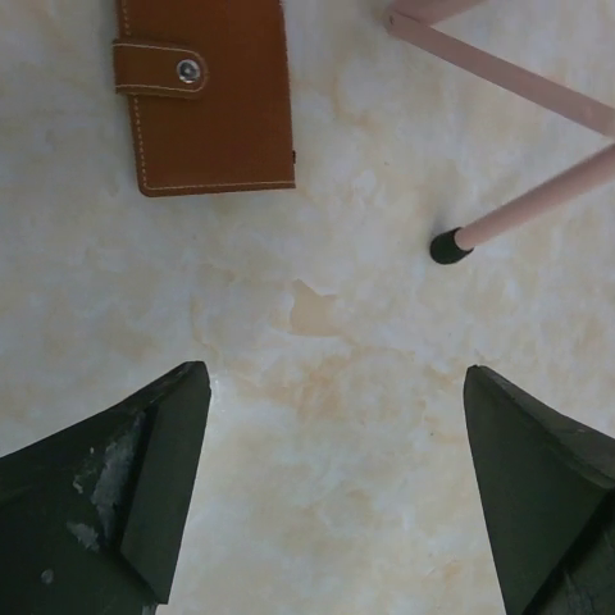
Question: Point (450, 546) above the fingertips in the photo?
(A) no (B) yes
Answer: A

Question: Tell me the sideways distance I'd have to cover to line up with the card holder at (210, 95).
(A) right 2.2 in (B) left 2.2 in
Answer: B

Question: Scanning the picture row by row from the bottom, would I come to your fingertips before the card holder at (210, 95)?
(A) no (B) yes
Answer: B

